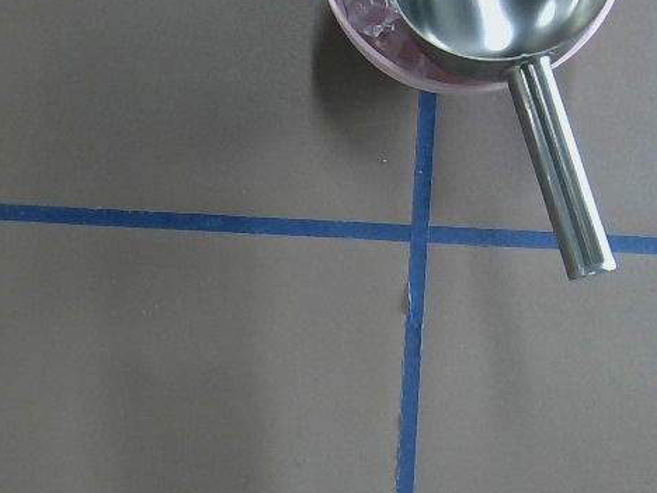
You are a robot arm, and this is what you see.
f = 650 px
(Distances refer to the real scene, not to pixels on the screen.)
The estimated distance from the point at (x=266, y=330) to the point at (x=337, y=326) is 42 mm.
The scene depth at the point at (x=91, y=309) is 373 mm.
The distance from the camera to the point at (x=417, y=318) comes out to 375 mm.
The Euclidean distance from the point at (x=287, y=167) to the point at (x=521, y=408) measures 194 mm.
Taking depth into account, the point at (x=417, y=318) and the point at (x=91, y=309) are 189 mm apart.
The z-distance from the camera to the point at (x=266, y=330) is 374 mm.
The scene depth at the point at (x=287, y=167) is 377 mm.
The distance from the camera to the point at (x=337, y=326) is 375 mm.
